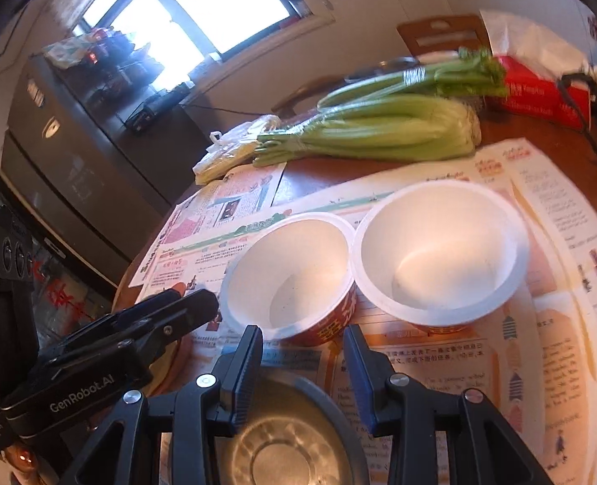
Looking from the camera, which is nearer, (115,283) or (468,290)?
(468,290)

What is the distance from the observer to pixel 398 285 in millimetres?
178

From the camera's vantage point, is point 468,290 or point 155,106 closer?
point 468,290

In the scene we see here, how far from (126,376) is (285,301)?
0.492 feet

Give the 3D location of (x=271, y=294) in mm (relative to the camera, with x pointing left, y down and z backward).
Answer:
(24, 45, -218)

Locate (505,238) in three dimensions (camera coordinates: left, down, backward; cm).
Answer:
(-12.0, -0.6, -11.3)

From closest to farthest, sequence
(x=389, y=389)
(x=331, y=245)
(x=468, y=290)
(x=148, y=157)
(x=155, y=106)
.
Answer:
1. (x=389, y=389)
2. (x=468, y=290)
3. (x=331, y=245)
4. (x=155, y=106)
5. (x=148, y=157)

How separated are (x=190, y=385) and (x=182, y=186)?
1180 mm

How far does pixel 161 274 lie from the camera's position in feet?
1.33

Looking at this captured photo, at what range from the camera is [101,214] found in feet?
3.13

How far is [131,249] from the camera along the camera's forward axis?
1131 millimetres

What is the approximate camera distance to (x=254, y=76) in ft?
3.67

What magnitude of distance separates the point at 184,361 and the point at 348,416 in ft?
0.58

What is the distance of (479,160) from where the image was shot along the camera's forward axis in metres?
0.22

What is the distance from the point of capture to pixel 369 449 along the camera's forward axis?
4.37 inches

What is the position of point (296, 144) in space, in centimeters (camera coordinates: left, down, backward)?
(0.4, -15.6, -38.7)

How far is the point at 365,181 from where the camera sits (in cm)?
28.7

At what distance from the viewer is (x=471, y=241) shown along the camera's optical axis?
15.6 cm

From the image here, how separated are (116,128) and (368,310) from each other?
1141 millimetres

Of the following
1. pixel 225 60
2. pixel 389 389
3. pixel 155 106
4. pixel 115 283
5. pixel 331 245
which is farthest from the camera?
pixel 115 283

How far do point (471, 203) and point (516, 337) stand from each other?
92 millimetres

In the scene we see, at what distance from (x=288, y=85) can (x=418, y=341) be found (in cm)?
134.3

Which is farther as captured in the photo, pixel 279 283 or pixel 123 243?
pixel 123 243
